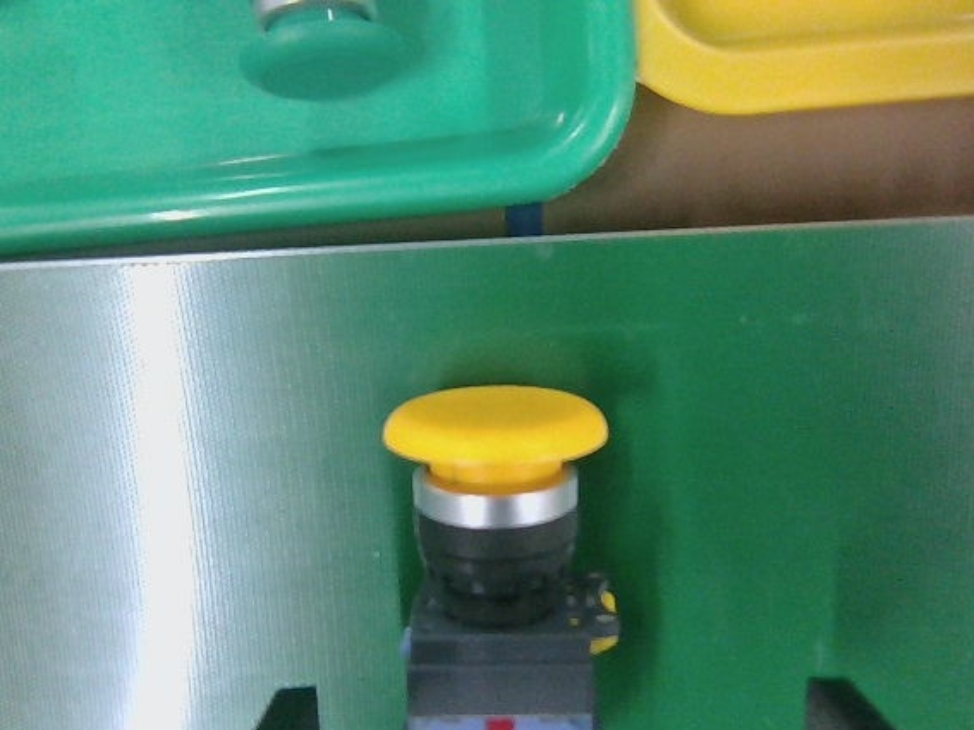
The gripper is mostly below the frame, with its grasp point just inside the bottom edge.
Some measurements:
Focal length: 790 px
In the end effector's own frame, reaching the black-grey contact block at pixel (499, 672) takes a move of 0.012 m left, 0.014 m up and 0.016 m back.
